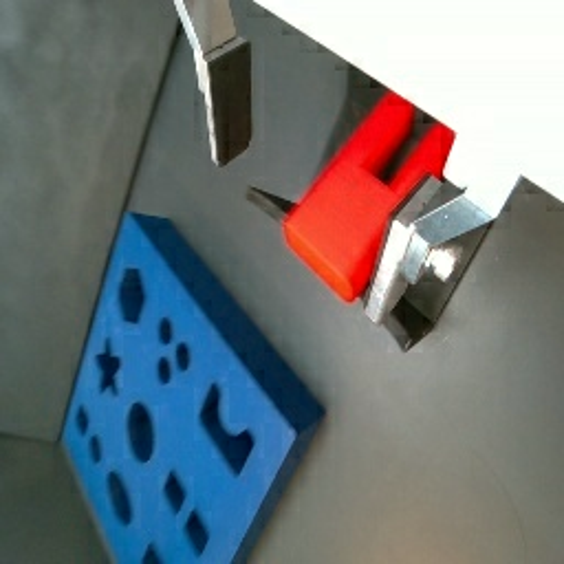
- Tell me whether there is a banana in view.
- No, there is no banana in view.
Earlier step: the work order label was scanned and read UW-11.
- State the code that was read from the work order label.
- The work order label read UW-11.
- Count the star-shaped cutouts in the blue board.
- One star-shaped cutout.
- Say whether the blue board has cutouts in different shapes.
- Yes, the blue board has cutouts in several different shapes.
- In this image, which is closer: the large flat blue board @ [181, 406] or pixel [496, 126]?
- pixel [496, 126]
